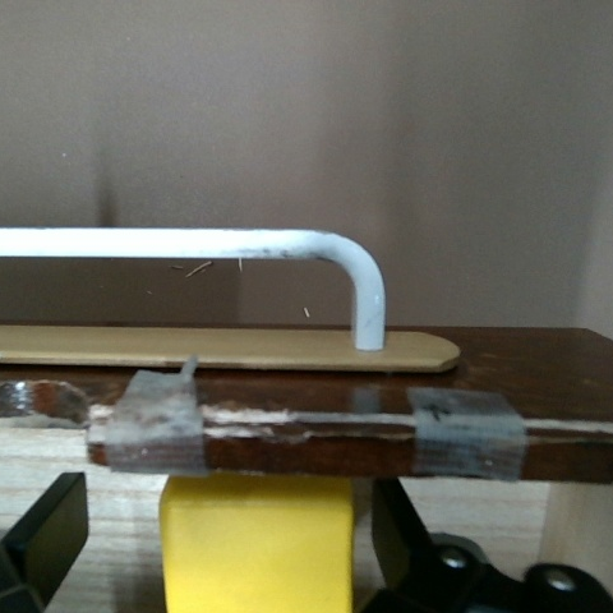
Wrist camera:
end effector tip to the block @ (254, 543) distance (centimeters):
3.2
